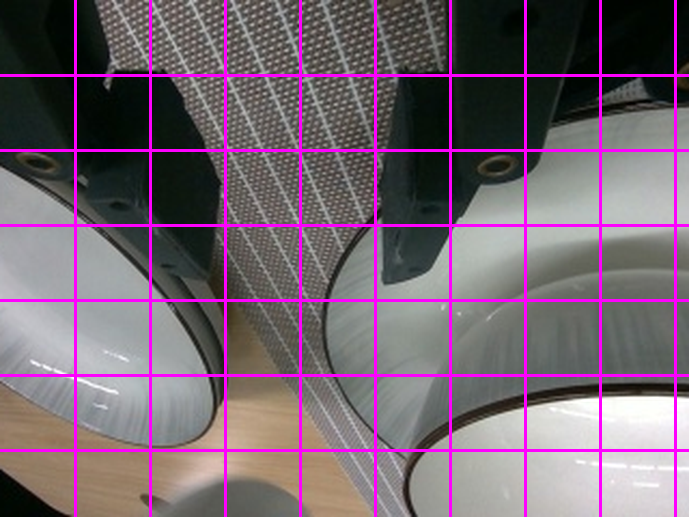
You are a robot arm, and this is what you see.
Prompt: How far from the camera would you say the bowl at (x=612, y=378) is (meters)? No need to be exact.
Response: 0.08 meters

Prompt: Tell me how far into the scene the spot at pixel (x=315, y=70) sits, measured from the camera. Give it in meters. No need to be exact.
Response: 0.14 meters

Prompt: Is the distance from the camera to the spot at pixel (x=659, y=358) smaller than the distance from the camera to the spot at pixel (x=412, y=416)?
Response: Yes

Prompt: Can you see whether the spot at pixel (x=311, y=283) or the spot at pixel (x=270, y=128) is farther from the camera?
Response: The spot at pixel (x=311, y=283)

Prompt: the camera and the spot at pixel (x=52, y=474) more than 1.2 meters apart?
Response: No

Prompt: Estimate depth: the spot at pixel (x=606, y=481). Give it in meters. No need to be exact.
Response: 0.15 meters

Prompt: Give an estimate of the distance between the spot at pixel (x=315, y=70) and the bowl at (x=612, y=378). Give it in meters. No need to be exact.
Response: 0.11 meters

